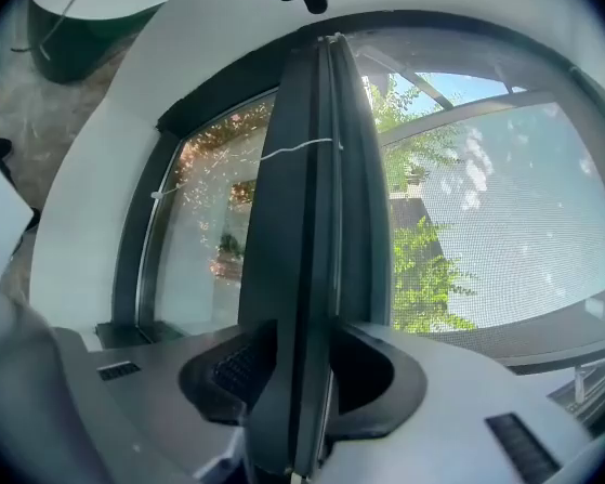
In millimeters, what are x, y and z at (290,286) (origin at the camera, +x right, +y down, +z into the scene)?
(-10, 36, 130)

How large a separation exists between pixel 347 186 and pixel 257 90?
489mm

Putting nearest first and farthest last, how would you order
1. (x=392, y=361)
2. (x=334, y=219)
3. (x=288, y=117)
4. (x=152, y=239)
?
(x=392, y=361)
(x=334, y=219)
(x=288, y=117)
(x=152, y=239)

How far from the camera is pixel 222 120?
0.436 meters

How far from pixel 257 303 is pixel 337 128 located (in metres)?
0.179

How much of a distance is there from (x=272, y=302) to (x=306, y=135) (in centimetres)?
16.2

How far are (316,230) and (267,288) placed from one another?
0.212 feet

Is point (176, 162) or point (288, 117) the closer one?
point (288, 117)

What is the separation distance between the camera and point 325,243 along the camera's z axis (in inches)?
4.82

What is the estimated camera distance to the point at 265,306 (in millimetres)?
135

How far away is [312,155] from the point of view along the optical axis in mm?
140

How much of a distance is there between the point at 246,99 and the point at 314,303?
580 millimetres

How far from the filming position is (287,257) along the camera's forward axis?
0.442 ft

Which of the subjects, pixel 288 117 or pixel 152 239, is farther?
pixel 152 239

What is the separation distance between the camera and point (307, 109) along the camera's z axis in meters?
0.155

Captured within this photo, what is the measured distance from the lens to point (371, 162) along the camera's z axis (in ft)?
0.395

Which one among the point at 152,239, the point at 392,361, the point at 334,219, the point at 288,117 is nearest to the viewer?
the point at 392,361

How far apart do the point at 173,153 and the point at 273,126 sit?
0.615 meters

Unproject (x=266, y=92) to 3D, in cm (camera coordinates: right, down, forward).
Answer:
(-10.2, -42.6, 36.4)

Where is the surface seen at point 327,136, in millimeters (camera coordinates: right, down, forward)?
(23, -98, 137)

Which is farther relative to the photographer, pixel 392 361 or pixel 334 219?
pixel 334 219

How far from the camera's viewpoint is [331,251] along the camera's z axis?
4.70 inches

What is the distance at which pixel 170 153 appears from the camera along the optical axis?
0.491 m
